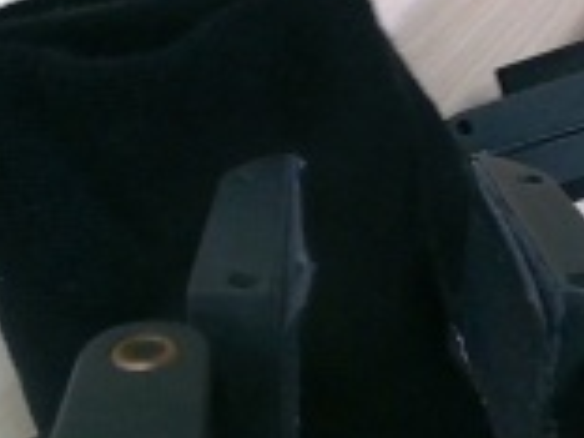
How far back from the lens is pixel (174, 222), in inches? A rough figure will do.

Roughly 5 in.

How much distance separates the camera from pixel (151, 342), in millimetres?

72 mm from the camera.

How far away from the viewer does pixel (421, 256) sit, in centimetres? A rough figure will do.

Approximately 10 cm.

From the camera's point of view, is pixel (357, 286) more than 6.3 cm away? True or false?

True.

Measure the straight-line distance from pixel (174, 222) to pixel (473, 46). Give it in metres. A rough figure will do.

approx 0.09 m

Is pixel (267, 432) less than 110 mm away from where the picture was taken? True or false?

True.

